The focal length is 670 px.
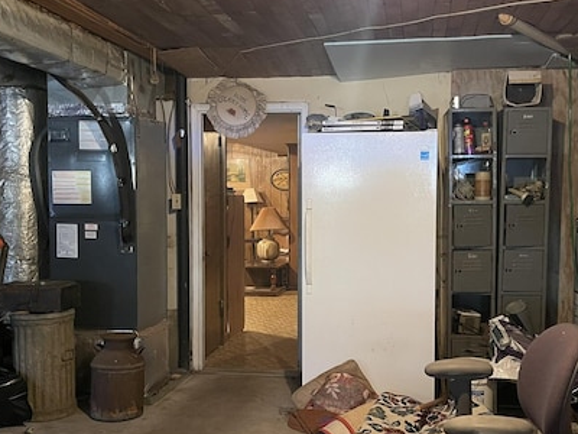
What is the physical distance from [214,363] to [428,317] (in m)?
2.04

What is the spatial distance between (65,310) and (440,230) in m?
2.55

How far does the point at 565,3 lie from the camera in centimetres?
339

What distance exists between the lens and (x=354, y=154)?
13.4 feet

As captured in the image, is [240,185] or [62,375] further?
[240,185]

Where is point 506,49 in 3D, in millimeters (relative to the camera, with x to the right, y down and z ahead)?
(1381, -1057, 4263)

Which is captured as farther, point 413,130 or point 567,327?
point 413,130

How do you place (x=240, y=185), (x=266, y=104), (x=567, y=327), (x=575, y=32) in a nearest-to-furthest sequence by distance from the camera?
(x=567, y=327), (x=575, y=32), (x=266, y=104), (x=240, y=185)

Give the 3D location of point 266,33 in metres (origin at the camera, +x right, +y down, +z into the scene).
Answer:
(-0.13, -1.08, 4.02)

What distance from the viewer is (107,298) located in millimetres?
4424

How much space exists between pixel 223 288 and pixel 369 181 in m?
2.28

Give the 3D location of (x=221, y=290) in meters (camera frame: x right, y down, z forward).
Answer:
(-0.59, 0.64, 5.85)

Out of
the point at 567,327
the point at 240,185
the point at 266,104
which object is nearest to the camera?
the point at 567,327

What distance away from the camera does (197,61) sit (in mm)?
4687

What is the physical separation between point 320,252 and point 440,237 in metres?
1.05

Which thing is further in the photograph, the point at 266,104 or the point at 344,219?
the point at 266,104

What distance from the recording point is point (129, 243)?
173 inches

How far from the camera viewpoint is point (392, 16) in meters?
3.64

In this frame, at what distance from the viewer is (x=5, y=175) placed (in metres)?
4.47

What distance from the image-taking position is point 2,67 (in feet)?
13.8

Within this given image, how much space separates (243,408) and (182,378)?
0.91 metres

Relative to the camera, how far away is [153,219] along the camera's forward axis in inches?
186

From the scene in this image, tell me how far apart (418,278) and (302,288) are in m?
0.72
